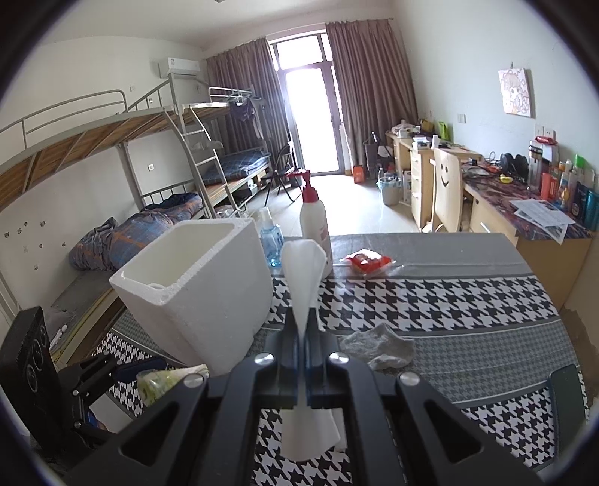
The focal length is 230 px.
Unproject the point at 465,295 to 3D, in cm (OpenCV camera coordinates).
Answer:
(28.4, 6.9, 31.4)

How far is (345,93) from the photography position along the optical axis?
2862mm

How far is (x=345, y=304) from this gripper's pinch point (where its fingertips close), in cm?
25.2

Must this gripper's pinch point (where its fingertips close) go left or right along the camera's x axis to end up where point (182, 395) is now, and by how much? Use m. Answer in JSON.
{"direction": "left", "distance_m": 0.037}

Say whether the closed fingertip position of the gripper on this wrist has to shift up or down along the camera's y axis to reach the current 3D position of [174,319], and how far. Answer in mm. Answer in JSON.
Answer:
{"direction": "down", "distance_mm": 28}

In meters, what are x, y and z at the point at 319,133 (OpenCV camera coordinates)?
(0.330, -2.052, 3.485)

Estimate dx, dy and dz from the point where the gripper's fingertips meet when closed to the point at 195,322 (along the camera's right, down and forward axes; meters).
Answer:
(-0.113, 0.036, 0.092)

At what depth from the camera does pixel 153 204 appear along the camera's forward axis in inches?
83.47

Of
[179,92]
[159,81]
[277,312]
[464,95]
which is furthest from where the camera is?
[179,92]

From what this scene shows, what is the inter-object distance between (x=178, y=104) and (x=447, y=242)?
2.243m

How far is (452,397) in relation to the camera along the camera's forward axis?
0.620 ft

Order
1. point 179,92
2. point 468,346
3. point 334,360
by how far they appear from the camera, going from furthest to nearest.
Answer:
point 179,92
point 468,346
point 334,360

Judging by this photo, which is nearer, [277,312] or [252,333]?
[252,333]

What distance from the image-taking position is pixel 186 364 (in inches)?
11.78

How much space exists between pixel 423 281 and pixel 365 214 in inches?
82.86

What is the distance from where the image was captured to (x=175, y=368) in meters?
0.300

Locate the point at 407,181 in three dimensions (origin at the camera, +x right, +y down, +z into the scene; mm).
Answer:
(1179, -801, 2235)

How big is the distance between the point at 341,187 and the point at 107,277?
306.2 centimetres

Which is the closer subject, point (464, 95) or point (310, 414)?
point (310, 414)

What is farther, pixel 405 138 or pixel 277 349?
pixel 405 138

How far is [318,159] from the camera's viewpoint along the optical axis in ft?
12.338

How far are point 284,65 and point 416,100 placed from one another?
223.1cm

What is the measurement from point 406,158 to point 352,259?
2343mm

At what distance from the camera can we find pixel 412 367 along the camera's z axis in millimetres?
244

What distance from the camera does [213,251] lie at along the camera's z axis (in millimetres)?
255

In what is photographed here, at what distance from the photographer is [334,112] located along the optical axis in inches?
126.75

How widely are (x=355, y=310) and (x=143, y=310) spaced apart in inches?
11.91
